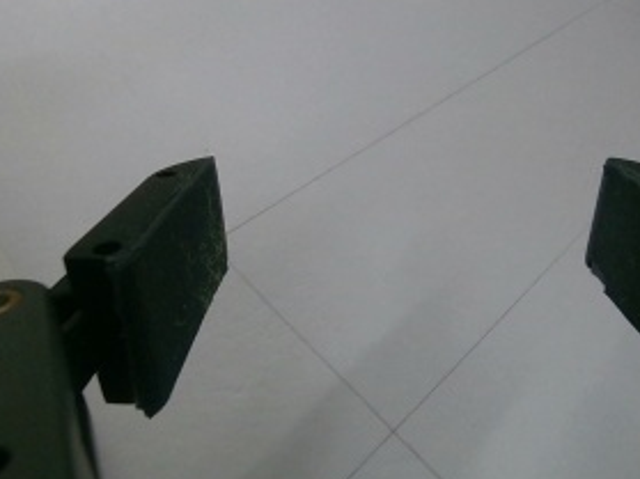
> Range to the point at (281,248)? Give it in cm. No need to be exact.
18 centimetres, roughly.
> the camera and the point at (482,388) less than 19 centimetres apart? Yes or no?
Yes
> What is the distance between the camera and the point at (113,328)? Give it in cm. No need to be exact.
The point at (113,328) sits about 8 centimetres away.
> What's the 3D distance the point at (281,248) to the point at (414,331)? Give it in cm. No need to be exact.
About 6 centimetres.
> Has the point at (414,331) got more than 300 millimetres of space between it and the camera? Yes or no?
No
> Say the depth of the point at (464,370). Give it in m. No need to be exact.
0.15 metres.
